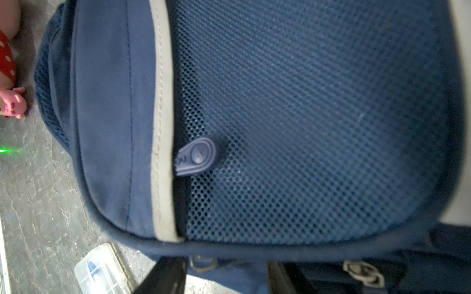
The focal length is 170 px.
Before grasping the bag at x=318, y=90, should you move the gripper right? Yes
